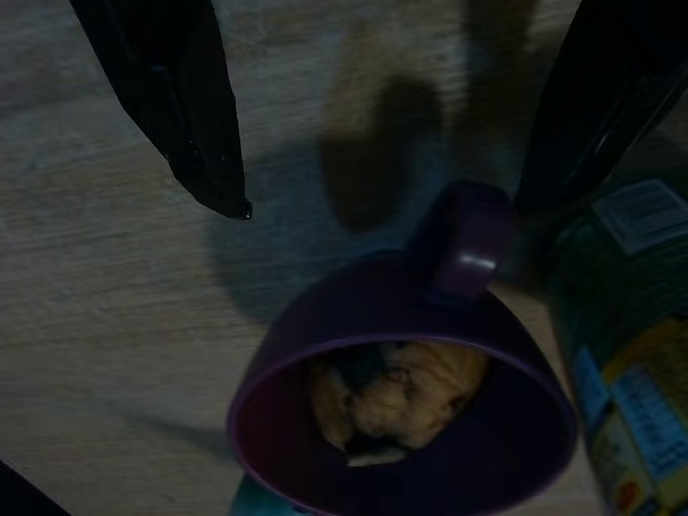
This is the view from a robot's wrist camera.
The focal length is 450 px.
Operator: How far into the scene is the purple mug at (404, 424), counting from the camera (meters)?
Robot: 0.155 m.
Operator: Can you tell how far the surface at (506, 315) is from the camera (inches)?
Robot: 4.8 in.
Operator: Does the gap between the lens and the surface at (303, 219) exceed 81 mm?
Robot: Yes.
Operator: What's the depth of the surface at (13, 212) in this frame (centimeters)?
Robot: 17.4 cm.
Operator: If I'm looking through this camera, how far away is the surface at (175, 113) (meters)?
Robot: 0.073 m.
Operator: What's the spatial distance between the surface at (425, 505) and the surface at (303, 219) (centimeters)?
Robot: 11.8 cm.
